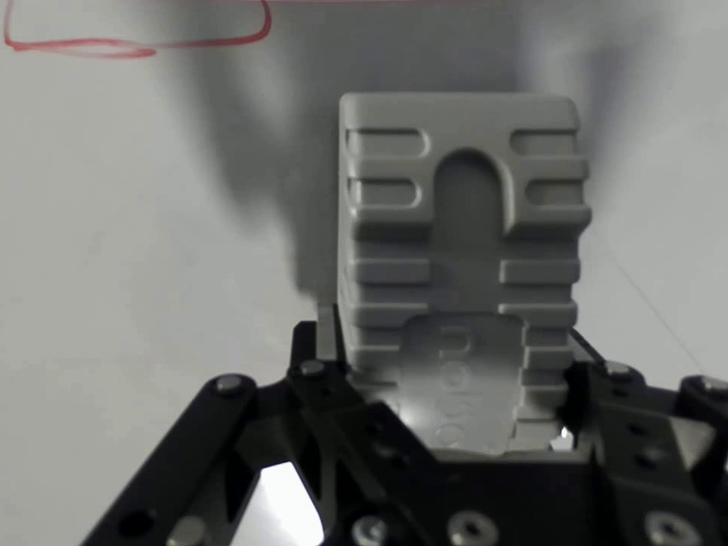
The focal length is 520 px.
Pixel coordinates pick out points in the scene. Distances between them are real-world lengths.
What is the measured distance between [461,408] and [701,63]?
0.420ft

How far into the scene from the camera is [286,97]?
5.94 inches

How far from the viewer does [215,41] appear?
14.4cm

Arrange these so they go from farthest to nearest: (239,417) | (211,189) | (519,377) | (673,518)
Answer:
(211,189) → (519,377) → (239,417) → (673,518)

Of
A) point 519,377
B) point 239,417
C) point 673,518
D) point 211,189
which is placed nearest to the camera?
point 673,518

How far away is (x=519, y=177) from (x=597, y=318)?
8.8cm

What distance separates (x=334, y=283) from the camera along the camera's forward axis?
0.169m

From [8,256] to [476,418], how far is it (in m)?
0.145

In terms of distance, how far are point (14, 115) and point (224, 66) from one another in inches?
2.42

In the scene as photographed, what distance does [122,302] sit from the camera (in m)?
0.161

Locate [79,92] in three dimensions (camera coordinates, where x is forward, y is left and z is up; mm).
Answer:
(142, 81, 51)

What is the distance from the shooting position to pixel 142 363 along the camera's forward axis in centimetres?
16.8

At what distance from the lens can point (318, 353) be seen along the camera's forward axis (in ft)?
0.434

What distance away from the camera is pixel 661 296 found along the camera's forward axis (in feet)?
0.613

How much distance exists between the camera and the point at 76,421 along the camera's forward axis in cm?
17.2

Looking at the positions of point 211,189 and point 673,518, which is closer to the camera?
point 673,518

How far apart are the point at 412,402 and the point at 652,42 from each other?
128 mm

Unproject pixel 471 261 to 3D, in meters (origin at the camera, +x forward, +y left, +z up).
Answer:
(0.125, -0.025, 0.003)

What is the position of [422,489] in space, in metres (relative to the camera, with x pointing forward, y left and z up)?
(0.079, -0.009, -0.033)

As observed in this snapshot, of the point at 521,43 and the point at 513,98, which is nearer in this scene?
the point at 513,98

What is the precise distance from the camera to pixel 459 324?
127 mm

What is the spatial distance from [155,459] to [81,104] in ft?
0.348
